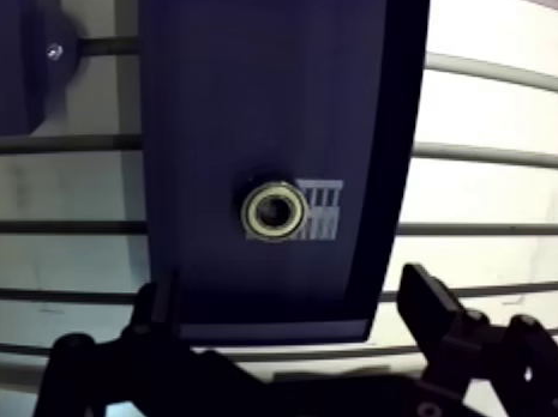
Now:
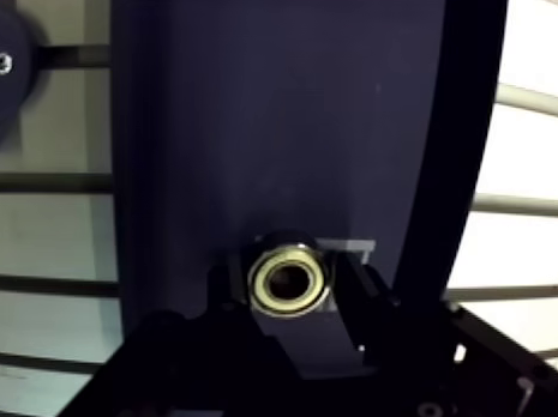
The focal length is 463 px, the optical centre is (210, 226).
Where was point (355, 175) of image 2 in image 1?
[324, 129]
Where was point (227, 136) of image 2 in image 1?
[224, 101]
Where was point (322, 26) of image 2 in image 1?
[292, 18]
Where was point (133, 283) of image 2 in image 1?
[156, 217]
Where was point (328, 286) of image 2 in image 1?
[306, 216]
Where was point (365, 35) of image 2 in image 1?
[325, 23]
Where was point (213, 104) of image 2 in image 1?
[213, 79]
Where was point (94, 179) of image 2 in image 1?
[125, 139]
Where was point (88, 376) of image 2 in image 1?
[120, 306]
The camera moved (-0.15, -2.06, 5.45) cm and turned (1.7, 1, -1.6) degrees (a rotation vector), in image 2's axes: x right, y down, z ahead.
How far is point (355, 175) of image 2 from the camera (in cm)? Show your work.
Match in image 1: (324, 129)
Lens distortion: too large to triangulate
Depth by eye ≈ 16.8 cm
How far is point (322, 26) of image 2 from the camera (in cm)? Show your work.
Match in image 1: (292, 18)
Lens distortion: too large to triangulate
Depth by eye ≈ 14.4 cm
